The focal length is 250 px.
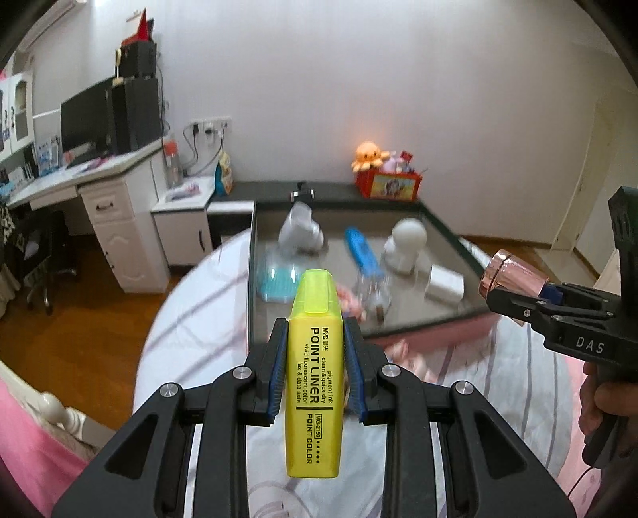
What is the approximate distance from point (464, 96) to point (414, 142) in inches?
20.61

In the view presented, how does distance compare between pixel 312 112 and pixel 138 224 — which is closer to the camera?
pixel 138 224

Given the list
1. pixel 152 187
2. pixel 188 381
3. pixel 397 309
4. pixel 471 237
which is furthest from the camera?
pixel 471 237

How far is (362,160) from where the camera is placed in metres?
1.215

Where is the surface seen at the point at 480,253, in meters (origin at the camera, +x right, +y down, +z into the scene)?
(0.318, -0.017, 0.390)

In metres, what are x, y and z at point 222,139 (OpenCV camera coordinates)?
(-0.504, -0.685, 1.182)

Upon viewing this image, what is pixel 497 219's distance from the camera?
1.716m

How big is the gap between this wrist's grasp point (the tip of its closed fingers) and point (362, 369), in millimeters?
57

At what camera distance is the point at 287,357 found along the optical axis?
9.9 centimetres

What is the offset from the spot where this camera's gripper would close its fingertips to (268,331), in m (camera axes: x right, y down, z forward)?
(-0.044, 0.035, 0.107)

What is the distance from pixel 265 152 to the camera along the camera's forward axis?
1.283m

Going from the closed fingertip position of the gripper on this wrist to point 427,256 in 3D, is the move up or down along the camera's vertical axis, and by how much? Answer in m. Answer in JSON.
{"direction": "up", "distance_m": 0.043}

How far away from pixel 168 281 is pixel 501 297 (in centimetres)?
146.6

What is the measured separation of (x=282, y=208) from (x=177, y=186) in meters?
1.139

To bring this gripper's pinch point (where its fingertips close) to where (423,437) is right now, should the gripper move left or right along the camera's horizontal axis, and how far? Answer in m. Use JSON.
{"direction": "right", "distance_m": 0.028}

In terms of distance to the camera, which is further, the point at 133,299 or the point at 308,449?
the point at 133,299

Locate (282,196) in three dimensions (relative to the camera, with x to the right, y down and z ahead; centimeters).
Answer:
(-15.9, -33.7, 122.0)

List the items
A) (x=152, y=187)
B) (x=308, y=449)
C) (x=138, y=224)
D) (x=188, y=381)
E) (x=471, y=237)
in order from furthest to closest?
1. (x=471, y=237)
2. (x=152, y=187)
3. (x=138, y=224)
4. (x=188, y=381)
5. (x=308, y=449)

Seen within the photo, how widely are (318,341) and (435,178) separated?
5.619 feet

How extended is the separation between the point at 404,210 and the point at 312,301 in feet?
1.085

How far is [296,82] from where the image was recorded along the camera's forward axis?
3.429ft

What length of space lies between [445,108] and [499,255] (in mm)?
1540

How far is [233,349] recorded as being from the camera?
0.220 meters

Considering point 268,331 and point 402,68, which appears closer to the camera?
point 268,331

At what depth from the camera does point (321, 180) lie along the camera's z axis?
142.8 cm

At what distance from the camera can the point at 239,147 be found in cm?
124.2

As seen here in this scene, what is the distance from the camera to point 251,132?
3.931ft
